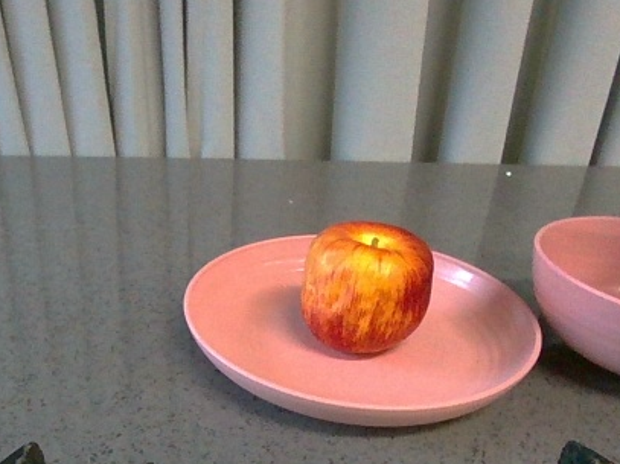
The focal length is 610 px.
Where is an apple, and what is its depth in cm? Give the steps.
Location: (367, 268)
Edges: (358, 353), (374, 223)
Apparent size = √((374 − 358)² + (353 − 223)²) = 131 px
Real size ≈ 7.0 cm
Depth = focal length × real size / apparent size = 610 × 7.0 / 131 = 32.6 cm
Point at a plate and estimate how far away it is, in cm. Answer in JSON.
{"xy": [476, 344], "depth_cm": 34.1}
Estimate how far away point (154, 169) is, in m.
0.670
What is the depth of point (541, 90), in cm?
68.5
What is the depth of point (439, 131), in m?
0.730
